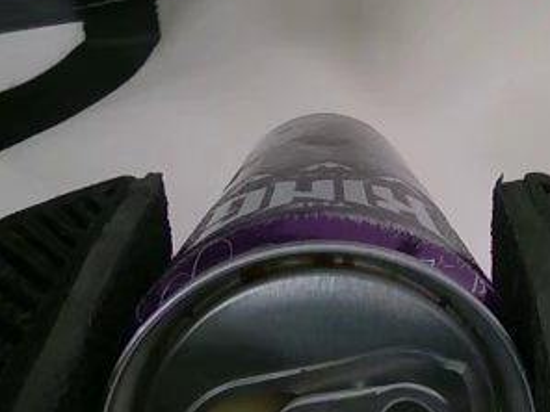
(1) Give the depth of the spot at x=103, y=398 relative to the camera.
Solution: 9.2 centimeters.
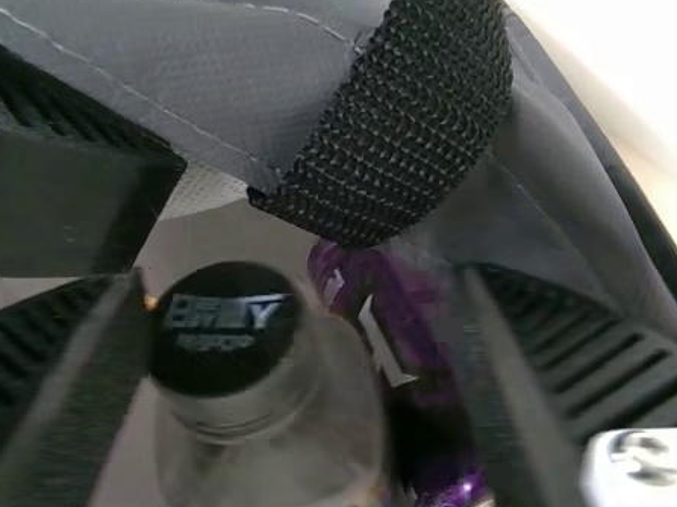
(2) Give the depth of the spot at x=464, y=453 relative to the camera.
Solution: 20.1 centimeters.
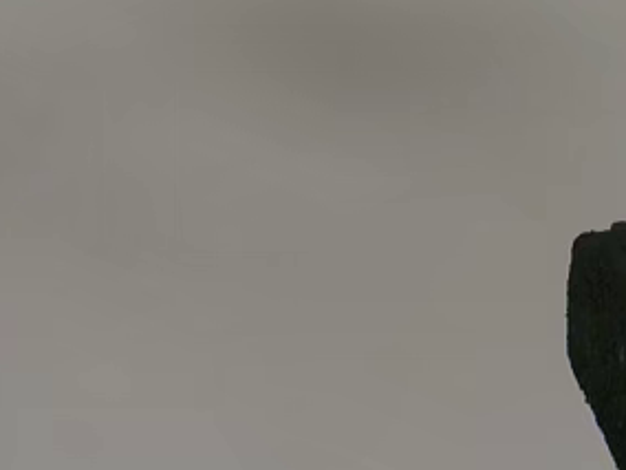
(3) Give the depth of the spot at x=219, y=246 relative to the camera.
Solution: 41.6 centimeters.
